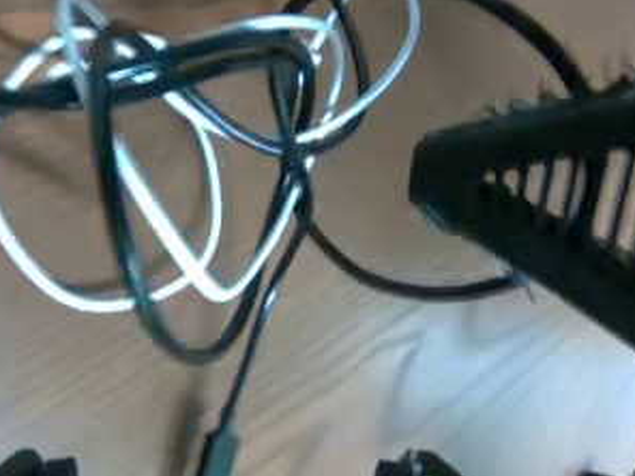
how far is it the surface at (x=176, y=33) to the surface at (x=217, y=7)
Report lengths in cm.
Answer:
2.6 centimeters.
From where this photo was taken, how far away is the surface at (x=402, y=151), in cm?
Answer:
38.7 centimeters.
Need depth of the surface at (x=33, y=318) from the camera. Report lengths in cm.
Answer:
22.5 centimeters.
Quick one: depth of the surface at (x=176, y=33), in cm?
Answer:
27.1 centimeters.
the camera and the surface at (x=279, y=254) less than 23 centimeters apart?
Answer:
No.
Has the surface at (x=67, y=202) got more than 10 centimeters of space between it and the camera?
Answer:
Yes.
